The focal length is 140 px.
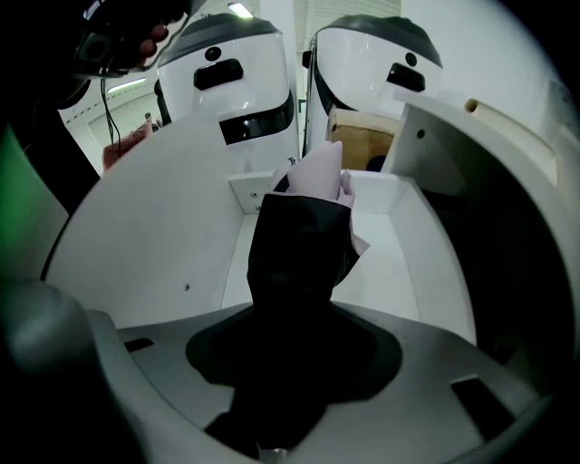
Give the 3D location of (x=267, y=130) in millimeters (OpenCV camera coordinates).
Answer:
(-91, -385, 445)

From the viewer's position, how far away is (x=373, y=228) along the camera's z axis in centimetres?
21.7

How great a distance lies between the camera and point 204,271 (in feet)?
0.473

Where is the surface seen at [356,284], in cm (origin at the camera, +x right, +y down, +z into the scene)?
(9.2, 7.4, 17.6)

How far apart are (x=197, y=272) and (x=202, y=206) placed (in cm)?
7.7

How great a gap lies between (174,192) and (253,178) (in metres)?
0.109

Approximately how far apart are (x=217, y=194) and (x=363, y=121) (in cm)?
35.1

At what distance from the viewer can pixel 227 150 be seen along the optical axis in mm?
187

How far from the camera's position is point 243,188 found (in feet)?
0.665

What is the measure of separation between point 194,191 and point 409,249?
0.306 metres

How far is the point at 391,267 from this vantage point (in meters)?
0.180

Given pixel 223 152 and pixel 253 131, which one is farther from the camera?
pixel 253 131

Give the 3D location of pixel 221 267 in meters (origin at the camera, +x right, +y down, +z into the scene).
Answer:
(-0.100, 0.051, 0.178)

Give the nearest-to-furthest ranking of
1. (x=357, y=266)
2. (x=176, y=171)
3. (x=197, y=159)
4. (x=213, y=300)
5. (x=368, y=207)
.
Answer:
(x=176, y=171)
(x=197, y=159)
(x=213, y=300)
(x=357, y=266)
(x=368, y=207)

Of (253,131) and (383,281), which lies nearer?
(383,281)

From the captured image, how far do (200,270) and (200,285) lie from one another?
17mm

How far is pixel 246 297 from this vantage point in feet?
0.581

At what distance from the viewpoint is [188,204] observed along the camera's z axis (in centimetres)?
12.3

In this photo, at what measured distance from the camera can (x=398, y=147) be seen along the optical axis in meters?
0.166

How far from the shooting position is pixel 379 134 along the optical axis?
9.38 inches

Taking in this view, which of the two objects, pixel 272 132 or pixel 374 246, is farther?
pixel 272 132

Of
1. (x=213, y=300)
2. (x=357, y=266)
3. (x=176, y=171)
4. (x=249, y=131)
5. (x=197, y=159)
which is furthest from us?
(x=249, y=131)

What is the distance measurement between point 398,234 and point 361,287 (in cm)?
11.8
